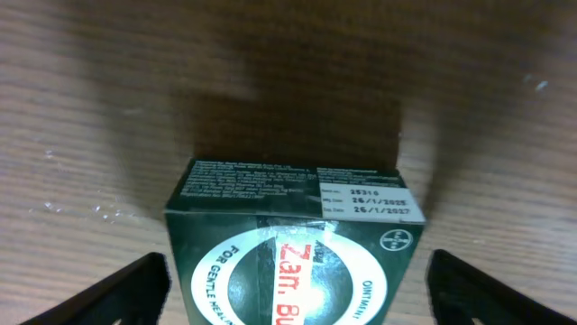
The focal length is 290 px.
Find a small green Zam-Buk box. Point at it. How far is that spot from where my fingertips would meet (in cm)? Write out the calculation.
Where the fingertips would meet: at (287, 266), depth: about 9.5 cm
Small green Zam-Buk box: at (295, 236), depth: about 7.1 cm
Forward = object depth - fingertip depth = 7.1 - 9.5 = -2.4 cm
Right of the fingertips: about 0.2 cm
Down from the fingertips: about -1.6 cm
Distance = sqrt(forward^2 + right^2 + down^2) = sqrt((-2.4)^2 + 0.2^2 + (-1.6)^2) = 2.9 cm
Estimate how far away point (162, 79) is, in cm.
7.7
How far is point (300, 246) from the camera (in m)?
0.073
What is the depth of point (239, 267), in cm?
7.8
